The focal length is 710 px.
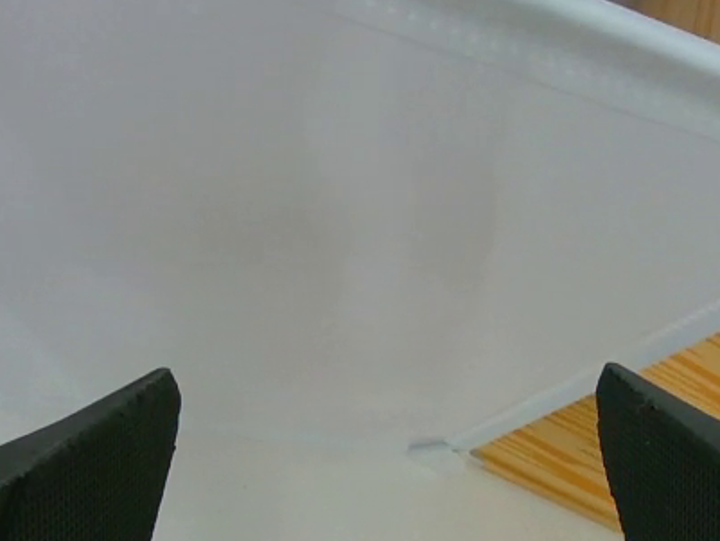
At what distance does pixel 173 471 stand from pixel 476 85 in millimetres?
294

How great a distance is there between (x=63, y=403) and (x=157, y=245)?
18.2 centimetres

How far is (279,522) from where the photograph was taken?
375mm

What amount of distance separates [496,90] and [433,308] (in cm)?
10.9

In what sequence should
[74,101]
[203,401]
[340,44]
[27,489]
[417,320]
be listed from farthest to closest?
1. [203,401]
2. [417,320]
3. [74,101]
4. [340,44]
5. [27,489]

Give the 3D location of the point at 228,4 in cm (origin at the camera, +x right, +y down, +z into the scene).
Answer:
(-2.4, -4.9, 13.3)

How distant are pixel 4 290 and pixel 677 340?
24.0cm

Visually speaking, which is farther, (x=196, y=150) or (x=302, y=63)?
(x=196, y=150)

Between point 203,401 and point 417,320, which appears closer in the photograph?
point 417,320

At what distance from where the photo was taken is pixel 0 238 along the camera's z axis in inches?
8.83

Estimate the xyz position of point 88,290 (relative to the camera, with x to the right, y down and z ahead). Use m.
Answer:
(-0.096, 0.007, 0.253)

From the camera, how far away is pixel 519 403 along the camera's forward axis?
315 mm

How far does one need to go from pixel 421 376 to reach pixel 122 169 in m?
0.163

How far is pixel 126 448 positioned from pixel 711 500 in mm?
92

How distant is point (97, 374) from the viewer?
33.2cm

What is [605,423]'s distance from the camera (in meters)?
0.138

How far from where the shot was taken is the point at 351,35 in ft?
0.448

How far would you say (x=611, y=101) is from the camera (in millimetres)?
144

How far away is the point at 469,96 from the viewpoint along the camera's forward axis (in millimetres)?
148

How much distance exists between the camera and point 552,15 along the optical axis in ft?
0.416

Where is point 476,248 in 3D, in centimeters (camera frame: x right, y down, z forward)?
(3.4, -0.6, 20.5)

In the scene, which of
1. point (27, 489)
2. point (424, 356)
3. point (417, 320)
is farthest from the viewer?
point (424, 356)

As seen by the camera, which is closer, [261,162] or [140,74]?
[140,74]
